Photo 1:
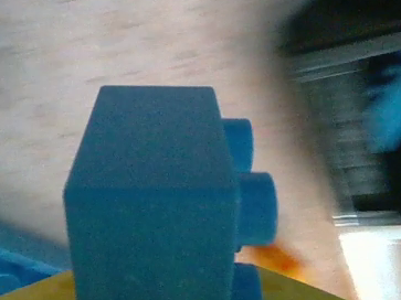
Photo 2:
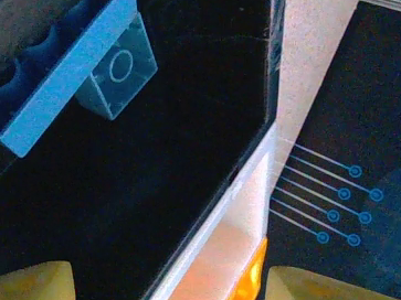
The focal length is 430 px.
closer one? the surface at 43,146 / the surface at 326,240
the surface at 43,146
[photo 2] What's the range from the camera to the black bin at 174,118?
17.3 centimeters
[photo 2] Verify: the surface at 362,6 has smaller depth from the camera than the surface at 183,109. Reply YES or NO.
NO
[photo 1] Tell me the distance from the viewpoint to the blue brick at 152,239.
5.4 centimeters
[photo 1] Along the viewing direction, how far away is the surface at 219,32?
18.1 centimeters
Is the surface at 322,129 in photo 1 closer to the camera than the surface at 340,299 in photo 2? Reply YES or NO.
NO
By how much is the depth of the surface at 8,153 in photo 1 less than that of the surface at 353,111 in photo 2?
49.4 centimeters
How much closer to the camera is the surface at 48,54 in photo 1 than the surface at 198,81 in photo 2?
2.7 centimeters
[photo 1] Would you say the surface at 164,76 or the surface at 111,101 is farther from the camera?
the surface at 164,76
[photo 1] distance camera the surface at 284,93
21.9 centimeters
